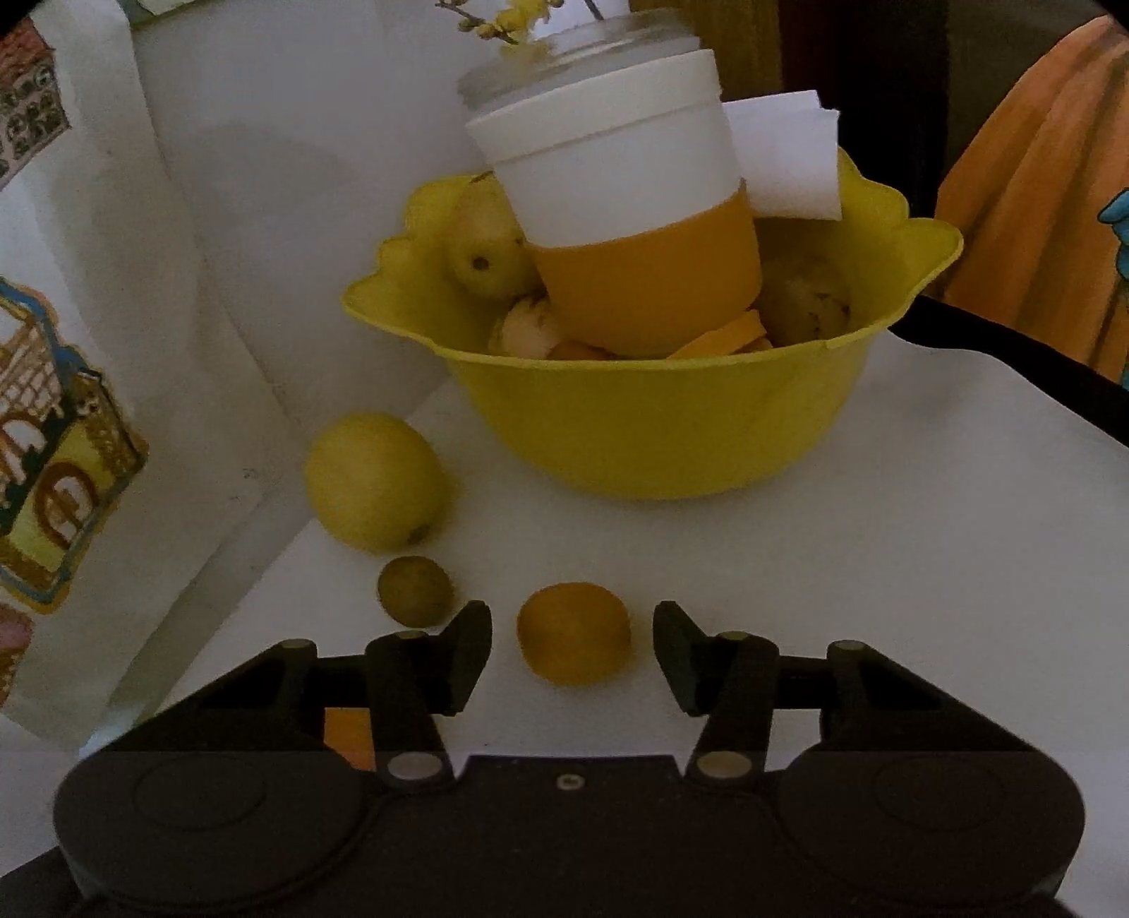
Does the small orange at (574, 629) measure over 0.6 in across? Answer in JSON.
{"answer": true}
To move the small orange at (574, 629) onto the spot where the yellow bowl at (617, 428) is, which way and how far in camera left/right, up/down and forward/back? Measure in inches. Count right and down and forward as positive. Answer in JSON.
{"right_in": 0.5, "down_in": -2.3, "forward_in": -0.3}
